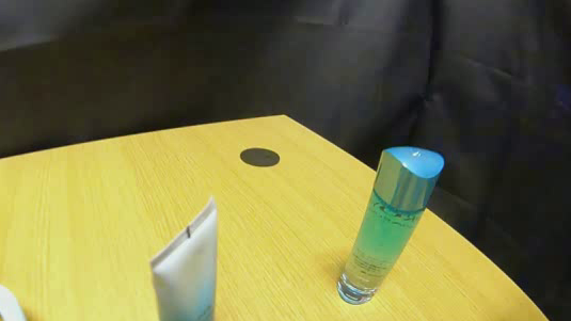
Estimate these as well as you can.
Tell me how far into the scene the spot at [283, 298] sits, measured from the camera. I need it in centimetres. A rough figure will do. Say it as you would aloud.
Twenty-four centimetres
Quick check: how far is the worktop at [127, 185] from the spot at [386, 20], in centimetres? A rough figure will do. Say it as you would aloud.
Sixty centimetres
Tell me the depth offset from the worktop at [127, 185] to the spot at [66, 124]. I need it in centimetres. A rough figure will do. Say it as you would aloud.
Six centimetres
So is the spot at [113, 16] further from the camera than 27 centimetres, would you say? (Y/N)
Y
